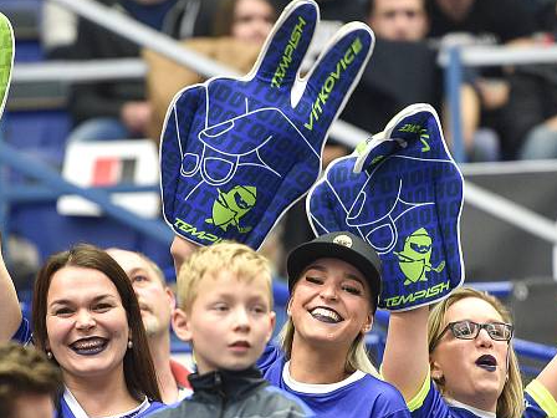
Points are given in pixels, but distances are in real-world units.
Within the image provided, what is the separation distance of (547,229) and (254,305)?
647 centimetres

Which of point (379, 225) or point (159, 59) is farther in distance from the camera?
point (159, 59)

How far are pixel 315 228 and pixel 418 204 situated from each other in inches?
17.7

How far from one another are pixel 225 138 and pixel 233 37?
643 centimetres

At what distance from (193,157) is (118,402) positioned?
104 cm

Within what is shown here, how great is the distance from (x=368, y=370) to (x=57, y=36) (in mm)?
9905

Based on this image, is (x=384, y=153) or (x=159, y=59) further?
(x=159, y=59)

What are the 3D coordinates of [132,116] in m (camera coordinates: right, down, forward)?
(-0.66, -0.42, 16.77)

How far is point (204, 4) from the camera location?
58.1ft

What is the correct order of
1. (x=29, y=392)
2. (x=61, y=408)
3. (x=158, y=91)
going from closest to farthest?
(x=29, y=392), (x=61, y=408), (x=158, y=91)

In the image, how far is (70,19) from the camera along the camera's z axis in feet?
63.1

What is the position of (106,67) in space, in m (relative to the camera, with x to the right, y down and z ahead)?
(-0.72, -0.59, 15.53)

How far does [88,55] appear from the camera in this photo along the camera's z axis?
1763 centimetres

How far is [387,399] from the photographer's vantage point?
894 cm

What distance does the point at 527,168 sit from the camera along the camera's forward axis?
50.7 feet

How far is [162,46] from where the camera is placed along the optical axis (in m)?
15.2

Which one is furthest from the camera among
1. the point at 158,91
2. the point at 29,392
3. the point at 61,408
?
the point at 158,91

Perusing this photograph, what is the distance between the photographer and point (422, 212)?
31.0 ft

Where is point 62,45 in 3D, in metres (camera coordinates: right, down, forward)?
(-1.09, -0.82, 18.67)

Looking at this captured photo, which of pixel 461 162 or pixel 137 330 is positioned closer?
pixel 137 330

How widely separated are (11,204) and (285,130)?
6.58m

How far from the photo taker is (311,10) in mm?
9924

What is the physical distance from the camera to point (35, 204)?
1669 cm
